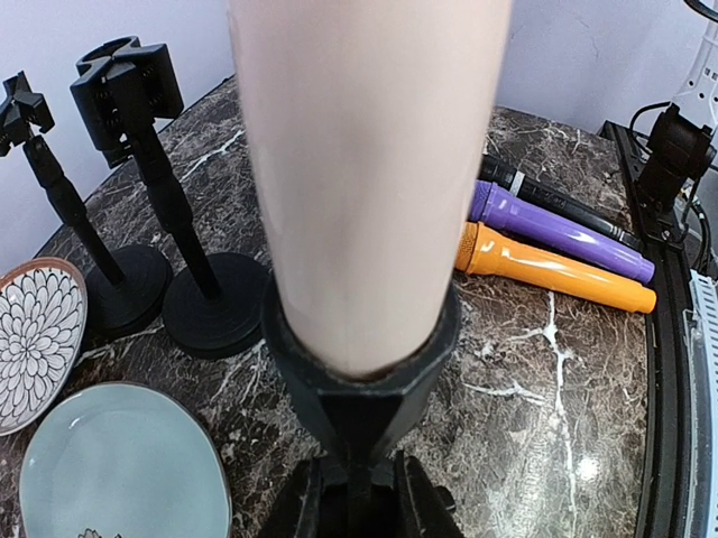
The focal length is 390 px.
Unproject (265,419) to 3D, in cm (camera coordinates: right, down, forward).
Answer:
(-6.5, 11.4, 27.6)

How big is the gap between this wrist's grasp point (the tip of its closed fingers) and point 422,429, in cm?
19.4

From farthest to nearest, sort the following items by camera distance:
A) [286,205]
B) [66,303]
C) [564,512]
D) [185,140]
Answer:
[185,140], [66,303], [564,512], [286,205]

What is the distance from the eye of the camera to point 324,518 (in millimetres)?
79

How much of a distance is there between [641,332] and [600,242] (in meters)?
0.101

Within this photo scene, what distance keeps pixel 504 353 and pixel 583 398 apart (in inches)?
3.28

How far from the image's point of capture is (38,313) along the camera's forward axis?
32.5cm

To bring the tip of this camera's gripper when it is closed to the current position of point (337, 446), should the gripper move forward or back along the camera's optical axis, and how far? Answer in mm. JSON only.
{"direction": "back", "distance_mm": 18}

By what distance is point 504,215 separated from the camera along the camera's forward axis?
0.360 meters

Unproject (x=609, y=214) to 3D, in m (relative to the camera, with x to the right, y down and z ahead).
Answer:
(0.329, -0.071, 0.408)

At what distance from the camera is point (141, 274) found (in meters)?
0.346

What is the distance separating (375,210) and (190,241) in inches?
10.06

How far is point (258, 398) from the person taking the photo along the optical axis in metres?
0.287

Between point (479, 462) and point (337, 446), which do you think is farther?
point (479, 462)

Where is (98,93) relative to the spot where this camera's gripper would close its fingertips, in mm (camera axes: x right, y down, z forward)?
(-124, -139, 52)

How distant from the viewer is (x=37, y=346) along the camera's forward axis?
0.298 m

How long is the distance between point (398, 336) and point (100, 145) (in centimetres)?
18.4

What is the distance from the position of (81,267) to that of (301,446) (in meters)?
0.328

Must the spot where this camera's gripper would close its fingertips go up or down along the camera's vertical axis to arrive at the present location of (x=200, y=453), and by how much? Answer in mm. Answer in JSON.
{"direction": "down", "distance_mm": 77}

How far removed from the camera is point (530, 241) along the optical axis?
377 mm

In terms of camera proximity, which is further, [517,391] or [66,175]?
[66,175]

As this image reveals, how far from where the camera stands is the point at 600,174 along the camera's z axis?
0.459 metres

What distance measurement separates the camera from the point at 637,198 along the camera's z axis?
1.355 feet

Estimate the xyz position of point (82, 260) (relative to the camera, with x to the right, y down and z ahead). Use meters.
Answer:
(-0.317, -0.012, 0.381)

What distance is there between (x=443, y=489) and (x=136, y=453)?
0.233 metres

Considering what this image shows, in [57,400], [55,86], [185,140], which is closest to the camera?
[57,400]

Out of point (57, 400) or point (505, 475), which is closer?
point (505, 475)
